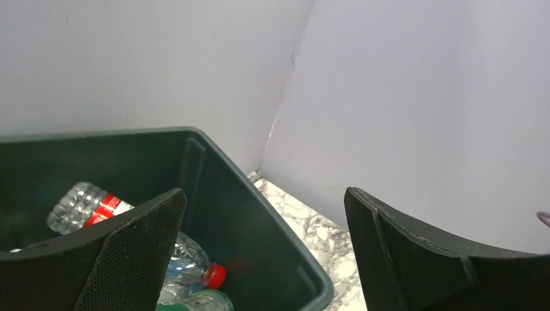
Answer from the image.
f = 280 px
Distance from the fingertips to the bottle located at <88, 205>: 11 inches.
Measured left/right from the fingertips, the bin located at <140, 163> sits 8 inches to the left.
Counting only the direction the gripper points, the bin located at <140, 163> is ahead of the jaw tips by 7 inches.
